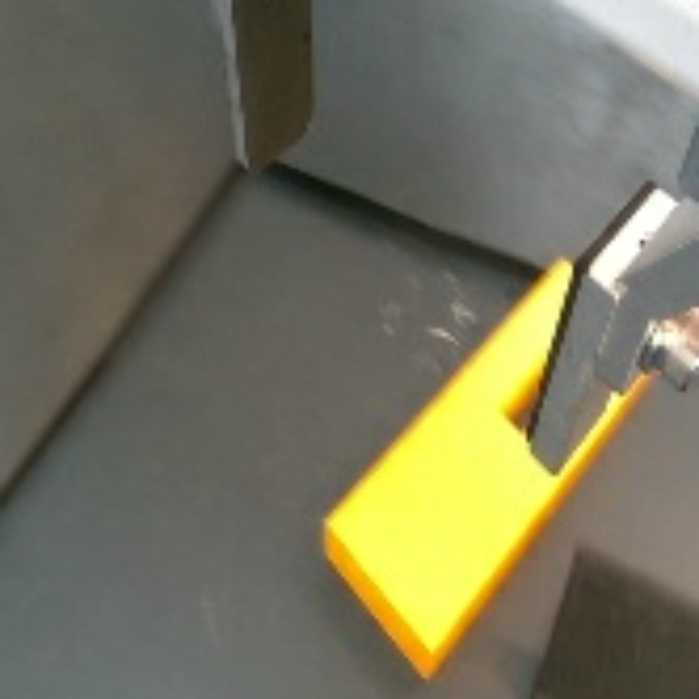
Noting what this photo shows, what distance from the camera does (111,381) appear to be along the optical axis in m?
0.292

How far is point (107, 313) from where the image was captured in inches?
11.60

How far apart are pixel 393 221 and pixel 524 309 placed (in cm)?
8.7

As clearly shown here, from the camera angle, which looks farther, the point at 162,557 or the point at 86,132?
the point at 86,132

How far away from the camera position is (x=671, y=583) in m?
0.245

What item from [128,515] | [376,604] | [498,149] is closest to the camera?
[376,604]

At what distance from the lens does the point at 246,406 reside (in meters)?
0.286

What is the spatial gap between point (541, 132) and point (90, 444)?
22.9 centimetres

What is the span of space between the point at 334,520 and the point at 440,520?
0.038 metres

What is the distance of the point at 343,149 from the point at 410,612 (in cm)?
19.3

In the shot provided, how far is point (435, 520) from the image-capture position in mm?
236

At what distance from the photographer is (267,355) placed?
0.986ft

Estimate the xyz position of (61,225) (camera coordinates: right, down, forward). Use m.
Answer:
(-0.123, -0.040, 0.285)

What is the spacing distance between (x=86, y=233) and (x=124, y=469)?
3.21 inches

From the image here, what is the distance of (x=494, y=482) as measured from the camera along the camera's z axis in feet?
0.800

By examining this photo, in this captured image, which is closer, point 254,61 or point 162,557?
point 254,61

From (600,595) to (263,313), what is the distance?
0.176 m

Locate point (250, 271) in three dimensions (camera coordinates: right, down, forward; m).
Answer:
(-0.049, -0.028, 0.328)

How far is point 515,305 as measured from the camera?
1.041 feet

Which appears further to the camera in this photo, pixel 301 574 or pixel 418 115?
pixel 418 115

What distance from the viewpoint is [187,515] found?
0.259m

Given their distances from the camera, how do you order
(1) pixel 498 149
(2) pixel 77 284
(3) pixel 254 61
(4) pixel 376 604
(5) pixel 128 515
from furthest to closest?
(1) pixel 498 149 → (2) pixel 77 284 → (5) pixel 128 515 → (4) pixel 376 604 → (3) pixel 254 61

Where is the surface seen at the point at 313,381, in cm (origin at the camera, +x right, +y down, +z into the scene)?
(-1.6, 1.1, 29.3)
